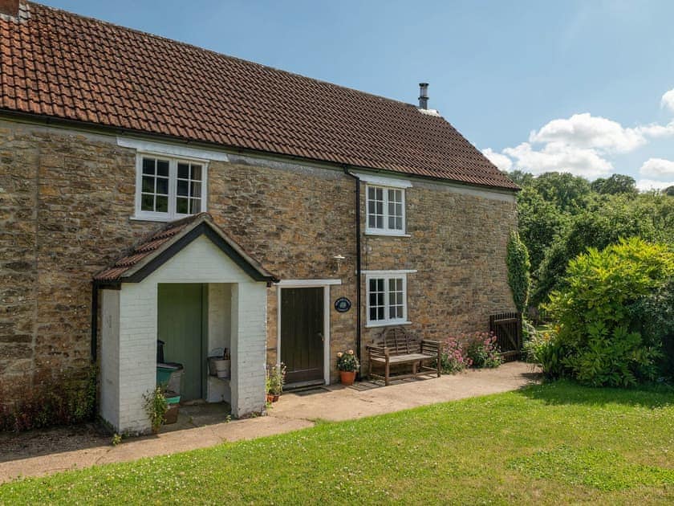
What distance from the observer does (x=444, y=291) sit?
15.2 meters

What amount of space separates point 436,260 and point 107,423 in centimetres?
1004

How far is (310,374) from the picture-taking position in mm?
12297

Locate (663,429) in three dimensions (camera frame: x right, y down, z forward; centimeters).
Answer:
(548, 295, 813)

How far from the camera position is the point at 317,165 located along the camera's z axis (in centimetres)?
1266

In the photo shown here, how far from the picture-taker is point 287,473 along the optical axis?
20.6 ft

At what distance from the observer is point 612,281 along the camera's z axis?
11.8m

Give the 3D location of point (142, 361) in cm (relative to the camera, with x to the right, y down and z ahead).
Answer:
(-336, 188, 838)

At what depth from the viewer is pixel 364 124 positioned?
1576cm

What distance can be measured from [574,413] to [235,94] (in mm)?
10980

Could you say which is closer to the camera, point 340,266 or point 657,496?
point 657,496

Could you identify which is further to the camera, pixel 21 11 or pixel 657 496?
pixel 21 11

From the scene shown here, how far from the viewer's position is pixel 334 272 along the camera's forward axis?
1276 cm

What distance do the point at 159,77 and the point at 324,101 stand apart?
18.3ft

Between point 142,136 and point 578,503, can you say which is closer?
point 578,503

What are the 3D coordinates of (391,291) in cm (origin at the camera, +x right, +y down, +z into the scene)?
(160, 113, 1411)

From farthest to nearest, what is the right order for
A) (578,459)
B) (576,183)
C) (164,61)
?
(576,183)
(164,61)
(578,459)

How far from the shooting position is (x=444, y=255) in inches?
604

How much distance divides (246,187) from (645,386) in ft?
33.9

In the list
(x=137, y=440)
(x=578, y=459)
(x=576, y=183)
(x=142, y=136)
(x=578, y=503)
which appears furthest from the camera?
(x=576, y=183)

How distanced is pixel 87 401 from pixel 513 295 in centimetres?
1380

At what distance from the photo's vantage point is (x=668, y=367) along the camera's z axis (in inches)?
458

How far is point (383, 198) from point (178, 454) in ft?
29.8
